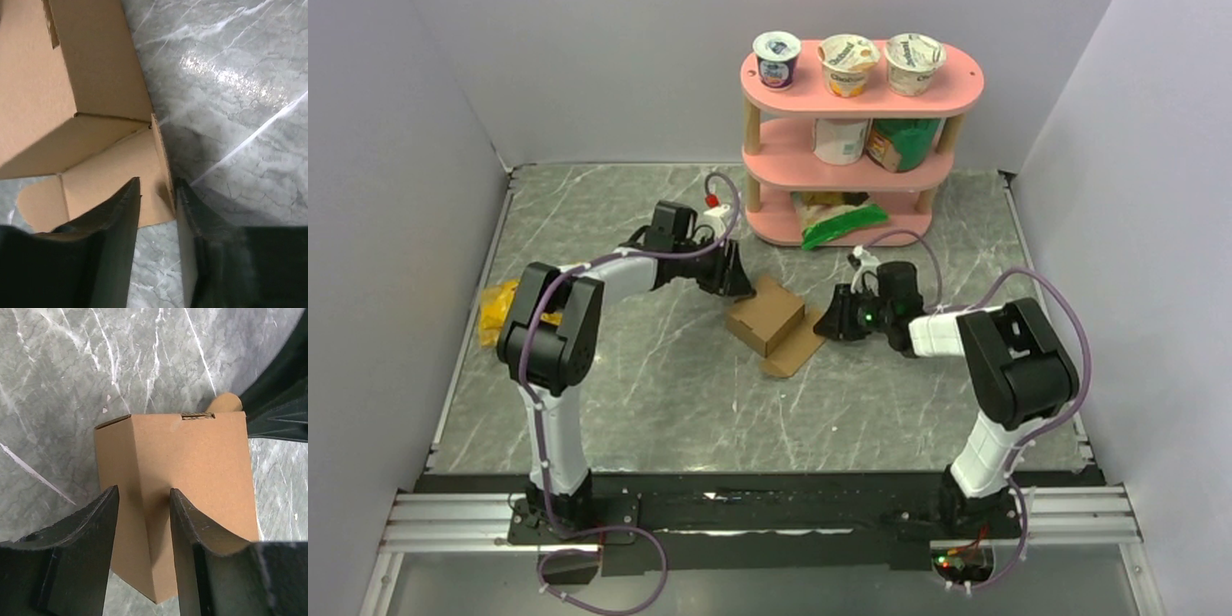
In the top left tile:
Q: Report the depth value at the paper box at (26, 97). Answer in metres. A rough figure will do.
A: 0.13 m or so.
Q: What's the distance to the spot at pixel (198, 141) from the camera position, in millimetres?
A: Close to 145 mm.
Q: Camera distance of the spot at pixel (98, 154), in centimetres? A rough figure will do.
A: Its depth is about 19 cm.
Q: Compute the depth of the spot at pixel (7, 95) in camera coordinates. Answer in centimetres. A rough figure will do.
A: The camera is 15 cm from the spot at pixel (7, 95).
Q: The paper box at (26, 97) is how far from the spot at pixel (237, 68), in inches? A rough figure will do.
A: Estimated: 4 in.
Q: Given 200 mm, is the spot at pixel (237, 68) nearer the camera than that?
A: yes
